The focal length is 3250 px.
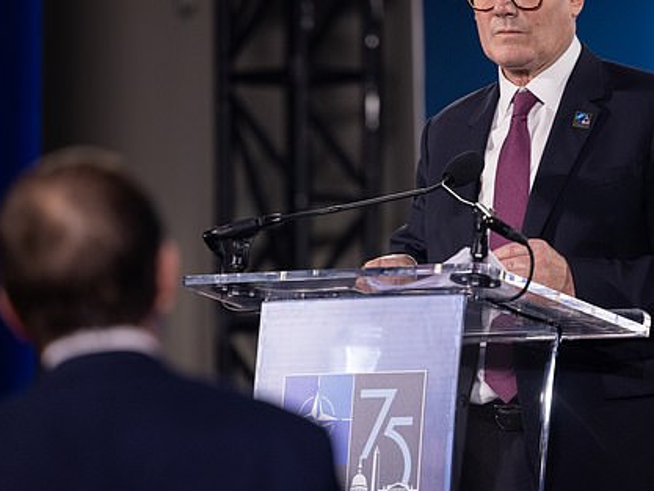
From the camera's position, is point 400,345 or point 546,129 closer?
point 400,345

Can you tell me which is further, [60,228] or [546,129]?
[546,129]

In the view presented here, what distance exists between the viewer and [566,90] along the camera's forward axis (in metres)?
5.47

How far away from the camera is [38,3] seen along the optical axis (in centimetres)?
1151

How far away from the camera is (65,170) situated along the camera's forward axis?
276 cm

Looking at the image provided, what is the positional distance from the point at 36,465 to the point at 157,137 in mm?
10596

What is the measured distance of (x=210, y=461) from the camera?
9.05 ft

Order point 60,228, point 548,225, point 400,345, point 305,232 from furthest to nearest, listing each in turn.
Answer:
1. point 305,232
2. point 548,225
3. point 400,345
4. point 60,228

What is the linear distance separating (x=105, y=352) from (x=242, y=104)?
9732 millimetres

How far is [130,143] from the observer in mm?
13317

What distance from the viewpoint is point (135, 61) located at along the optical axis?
13385mm

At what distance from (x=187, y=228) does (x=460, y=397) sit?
29.3ft

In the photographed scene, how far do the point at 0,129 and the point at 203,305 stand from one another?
2492 millimetres

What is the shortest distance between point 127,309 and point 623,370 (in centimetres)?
235

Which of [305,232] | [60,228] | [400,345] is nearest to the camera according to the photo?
[60,228]

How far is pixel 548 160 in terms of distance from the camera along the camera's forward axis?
530 centimetres

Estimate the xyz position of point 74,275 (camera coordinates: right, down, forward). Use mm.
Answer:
(-214, 25, 2756)

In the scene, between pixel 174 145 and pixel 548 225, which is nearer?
pixel 548 225

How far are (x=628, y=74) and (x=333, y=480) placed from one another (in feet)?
8.91

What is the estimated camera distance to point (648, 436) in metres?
5.03

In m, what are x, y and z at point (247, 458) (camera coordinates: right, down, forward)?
(-0.07, 0.18, 2.78)

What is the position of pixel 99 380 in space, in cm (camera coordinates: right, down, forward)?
(-20, 12, 282)

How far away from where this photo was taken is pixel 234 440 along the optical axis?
110 inches
